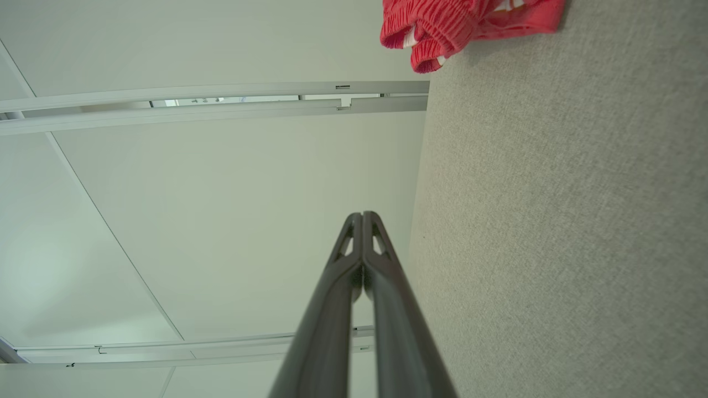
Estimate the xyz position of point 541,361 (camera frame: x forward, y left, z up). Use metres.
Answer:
(0.188, -0.130, -0.115)

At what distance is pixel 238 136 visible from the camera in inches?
28.01

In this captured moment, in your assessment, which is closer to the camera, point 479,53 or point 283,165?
point 479,53

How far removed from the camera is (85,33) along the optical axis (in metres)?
0.546

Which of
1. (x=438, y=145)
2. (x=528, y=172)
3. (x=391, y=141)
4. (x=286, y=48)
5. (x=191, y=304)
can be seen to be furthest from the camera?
(x=191, y=304)

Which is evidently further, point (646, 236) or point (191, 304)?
point (191, 304)

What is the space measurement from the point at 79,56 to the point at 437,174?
31.63 inches

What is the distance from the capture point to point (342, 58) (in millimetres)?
635

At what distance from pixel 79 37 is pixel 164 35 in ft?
0.613

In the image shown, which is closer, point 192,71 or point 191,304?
point 192,71

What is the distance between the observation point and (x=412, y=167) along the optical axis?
2.654 feet

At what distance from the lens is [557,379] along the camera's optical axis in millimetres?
175

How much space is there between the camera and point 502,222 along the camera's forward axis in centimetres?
21.9

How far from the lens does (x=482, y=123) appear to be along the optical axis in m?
0.242

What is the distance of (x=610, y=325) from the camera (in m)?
0.138

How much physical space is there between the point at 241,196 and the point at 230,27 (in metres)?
0.437

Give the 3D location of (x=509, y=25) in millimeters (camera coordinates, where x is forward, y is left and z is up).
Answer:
(174, -100, 112)

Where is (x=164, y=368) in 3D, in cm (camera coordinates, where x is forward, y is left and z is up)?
(123.2, 89.2, -79.3)

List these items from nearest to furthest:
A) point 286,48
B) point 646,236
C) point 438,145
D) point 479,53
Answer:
point 646,236, point 479,53, point 438,145, point 286,48

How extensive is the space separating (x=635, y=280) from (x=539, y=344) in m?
0.091

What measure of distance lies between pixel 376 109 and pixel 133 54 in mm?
566

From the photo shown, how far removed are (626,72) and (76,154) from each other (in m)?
1.039

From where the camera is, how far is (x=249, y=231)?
2.916 feet
